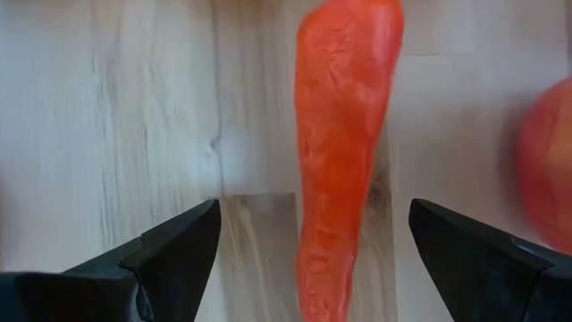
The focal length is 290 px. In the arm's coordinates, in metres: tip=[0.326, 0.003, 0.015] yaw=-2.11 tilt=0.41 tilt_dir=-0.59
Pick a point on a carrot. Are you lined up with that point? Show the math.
Carrot: pixel (344, 153)
Spot straight below the gripper: (315, 214)
Offset right in the picture ≈ 0.009 m
Offset up in the picture ≈ 0.022 m
Picture right, in the arm's axes = (cos(yaw), sin(yaw)) = (cos(-2.11), sin(-2.11)) = (-0.513, -0.858)
Picture up, in the arm's axes = (-sin(yaw), cos(yaw)) = (0.858, -0.513)
Move = offset right · picture right + offset up · picture up = 0.009 · (-0.513, -0.858) + 0.022 · (0.858, -0.513) = (0.014, -0.019) m
Goal = tip + move = (0.326, 0.003) + (0.014, -0.019) = (0.340, -0.016) m
Distance to move = √(0.014² + (-0.019)²) = 0.024 m
Lined up (within 0.02 m)? 0.024 ≥ 0.02, so no
